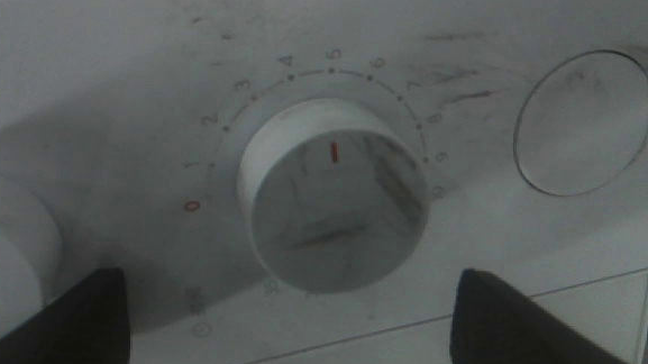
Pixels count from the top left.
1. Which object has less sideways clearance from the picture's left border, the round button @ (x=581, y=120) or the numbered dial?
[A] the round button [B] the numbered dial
B
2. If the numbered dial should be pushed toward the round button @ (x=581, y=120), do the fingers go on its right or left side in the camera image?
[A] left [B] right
A
